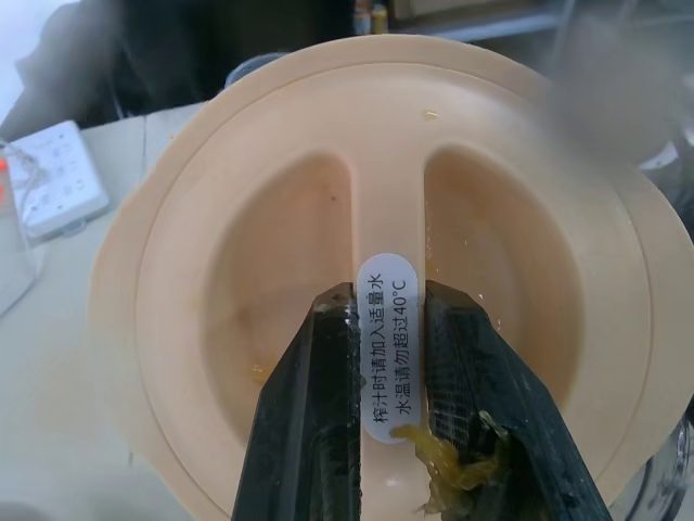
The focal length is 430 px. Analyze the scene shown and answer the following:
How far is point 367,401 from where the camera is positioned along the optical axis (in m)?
0.089

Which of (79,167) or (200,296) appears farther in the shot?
(79,167)

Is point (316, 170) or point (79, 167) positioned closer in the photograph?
point (316, 170)

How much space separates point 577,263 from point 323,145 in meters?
0.068

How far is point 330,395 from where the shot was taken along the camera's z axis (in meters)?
0.064

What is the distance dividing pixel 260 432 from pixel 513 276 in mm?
77

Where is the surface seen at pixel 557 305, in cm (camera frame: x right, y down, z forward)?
(5.2, 1.1, 10.4)

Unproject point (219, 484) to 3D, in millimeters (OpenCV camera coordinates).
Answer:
(-32, 57, 107)

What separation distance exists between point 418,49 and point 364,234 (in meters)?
0.050

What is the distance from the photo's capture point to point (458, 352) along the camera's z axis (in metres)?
0.071

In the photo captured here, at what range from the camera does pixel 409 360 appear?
88 millimetres

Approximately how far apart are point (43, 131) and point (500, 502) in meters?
0.655

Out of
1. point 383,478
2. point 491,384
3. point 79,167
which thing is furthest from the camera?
point 79,167

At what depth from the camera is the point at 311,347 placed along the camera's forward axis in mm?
72

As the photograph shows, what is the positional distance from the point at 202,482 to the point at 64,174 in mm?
496

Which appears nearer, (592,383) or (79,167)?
(592,383)

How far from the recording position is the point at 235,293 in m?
0.111

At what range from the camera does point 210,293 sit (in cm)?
10.6

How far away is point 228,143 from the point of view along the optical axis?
105 mm

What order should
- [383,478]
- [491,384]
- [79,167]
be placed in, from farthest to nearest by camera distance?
[79,167], [383,478], [491,384]

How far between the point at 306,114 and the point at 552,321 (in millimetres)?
79

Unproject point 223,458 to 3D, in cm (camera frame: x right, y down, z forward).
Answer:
(-3.0, 4.9, 10.6)

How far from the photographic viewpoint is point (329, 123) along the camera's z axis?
4.13 inches
